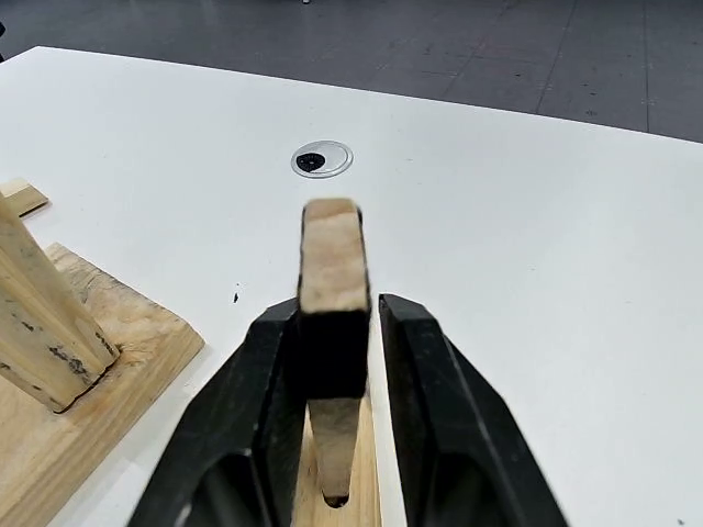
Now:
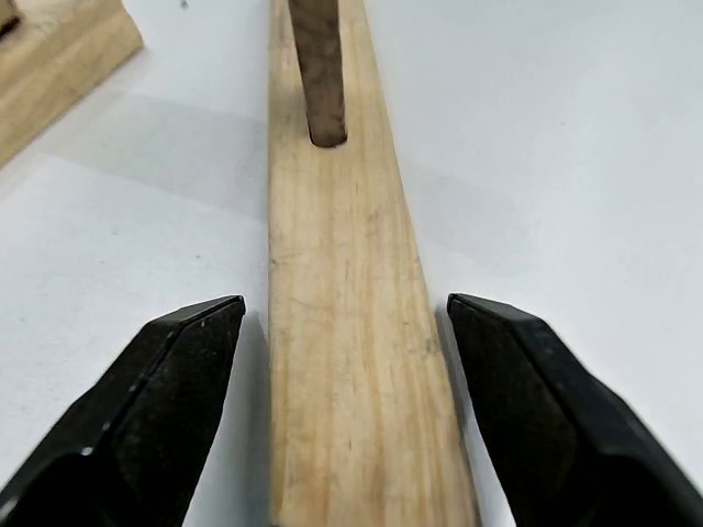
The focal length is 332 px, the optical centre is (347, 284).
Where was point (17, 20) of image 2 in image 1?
[116, 360]
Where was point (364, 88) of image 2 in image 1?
[360, 431]
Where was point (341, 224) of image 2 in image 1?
out of view
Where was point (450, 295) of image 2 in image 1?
out of view
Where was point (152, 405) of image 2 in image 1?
on the gripper
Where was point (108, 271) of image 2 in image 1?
out of view
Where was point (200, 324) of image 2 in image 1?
on the gripper
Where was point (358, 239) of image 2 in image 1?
out of view
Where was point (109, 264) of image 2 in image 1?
out of view
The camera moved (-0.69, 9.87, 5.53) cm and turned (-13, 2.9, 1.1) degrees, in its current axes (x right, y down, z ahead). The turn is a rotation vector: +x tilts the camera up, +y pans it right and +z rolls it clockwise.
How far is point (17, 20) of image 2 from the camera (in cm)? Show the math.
Match in image 1: (116, 360)
Lens distortion: too large to triangulate
Depth by eye ≈ 11.8 cm
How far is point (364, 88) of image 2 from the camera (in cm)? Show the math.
Match in image 1: (360, 431)
Lens distortion: small
Corrected for the turn = (360, 431) rotated by (13, -2.9, -1.1) degrees = (345, 348)
Shift in y = 348 - 88 = 260 px
Pixels from centre = 348 - 284 = 64 px
Depth = (focal length * move down - pixels from centre * move ahead) / shift = (332 * 9.87 - 64 * 5.53) / 260 = (3276.84 - 353.92) / 260 = 2922.92 / 260 = 11.2 cm
